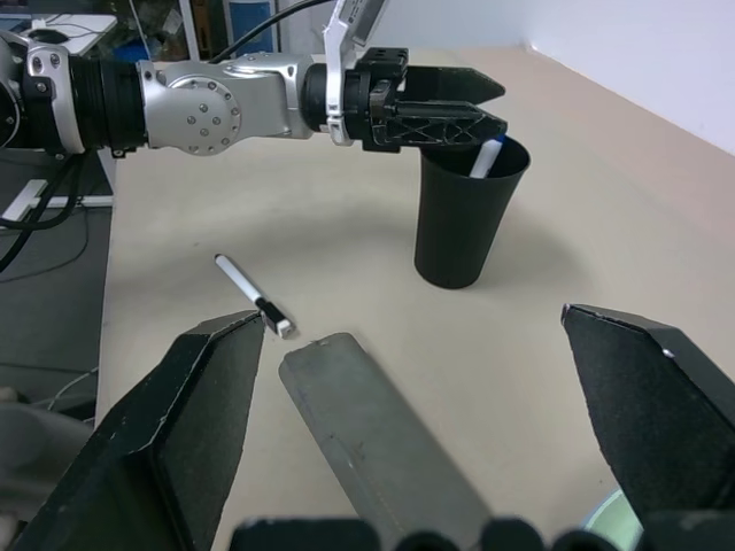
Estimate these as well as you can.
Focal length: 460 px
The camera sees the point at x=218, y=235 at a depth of 39.2 centimetres.
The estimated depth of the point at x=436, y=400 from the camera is 28.5 centimetres.
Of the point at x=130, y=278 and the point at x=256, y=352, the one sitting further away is the point at x=130, y=278.
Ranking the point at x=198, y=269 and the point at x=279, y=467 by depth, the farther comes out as the point at x=198, y=269.
